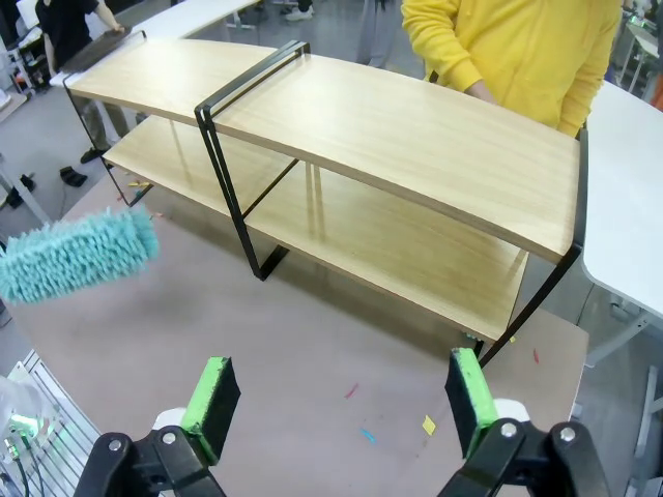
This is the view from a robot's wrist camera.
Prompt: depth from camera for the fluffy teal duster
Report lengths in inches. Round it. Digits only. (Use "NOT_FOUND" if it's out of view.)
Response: 18

